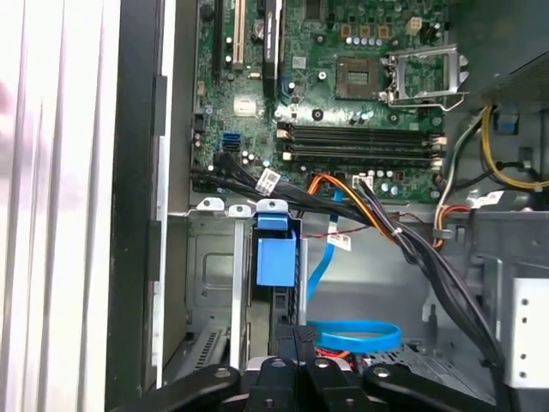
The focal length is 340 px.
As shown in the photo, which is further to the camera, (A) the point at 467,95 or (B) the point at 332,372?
(A) the point at 467,95

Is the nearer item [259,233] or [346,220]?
[259,233]

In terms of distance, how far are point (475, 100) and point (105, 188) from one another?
1.217 ft

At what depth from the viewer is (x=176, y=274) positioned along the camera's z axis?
294 millimetres

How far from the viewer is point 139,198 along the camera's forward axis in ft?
0.564

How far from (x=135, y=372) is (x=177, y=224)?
145mm

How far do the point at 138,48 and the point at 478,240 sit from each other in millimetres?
275

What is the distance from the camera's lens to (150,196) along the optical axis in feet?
0.570

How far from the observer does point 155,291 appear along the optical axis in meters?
0.178

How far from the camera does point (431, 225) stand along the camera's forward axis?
1.107 ft

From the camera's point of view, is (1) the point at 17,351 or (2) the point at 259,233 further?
(1) the point at 17,351

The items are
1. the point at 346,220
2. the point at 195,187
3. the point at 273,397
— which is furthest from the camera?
the point at 195,187

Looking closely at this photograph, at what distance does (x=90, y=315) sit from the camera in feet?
1.141

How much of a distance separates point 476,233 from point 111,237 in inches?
10.40

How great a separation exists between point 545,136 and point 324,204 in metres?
0.256

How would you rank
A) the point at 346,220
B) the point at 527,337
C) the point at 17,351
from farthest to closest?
the point at 17,351 → the point at 346,220 → the point at 527,337

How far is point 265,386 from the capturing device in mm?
101

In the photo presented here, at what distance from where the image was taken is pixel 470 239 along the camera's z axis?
0.268 metres

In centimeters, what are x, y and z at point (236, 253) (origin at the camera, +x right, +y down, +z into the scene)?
(-2.0, 2.5, 19.3)

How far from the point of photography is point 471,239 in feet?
0.880

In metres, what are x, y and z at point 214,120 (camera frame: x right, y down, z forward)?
(-0.057, -0.086, 0.330)

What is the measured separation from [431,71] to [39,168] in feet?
1.342

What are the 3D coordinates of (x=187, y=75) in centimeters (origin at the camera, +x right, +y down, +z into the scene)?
(-7.6, -11.9, 30.1)
